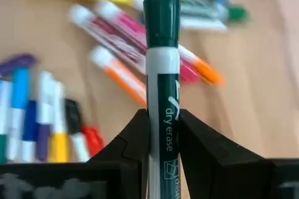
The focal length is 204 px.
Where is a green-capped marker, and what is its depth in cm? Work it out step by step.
Position in the image: (160, 68)
Opposite edges: (146, 93), (179, 93)
Apparent span = 179 - 146 = 33 px
Physical span ≈ 1.5 cm
Distance from the camera = focal length · physical span / apparent span = 204 · 1.5 / 33 = 9.3 cm
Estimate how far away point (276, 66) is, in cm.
22.7
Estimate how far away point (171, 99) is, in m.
0.092
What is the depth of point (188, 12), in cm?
20.4
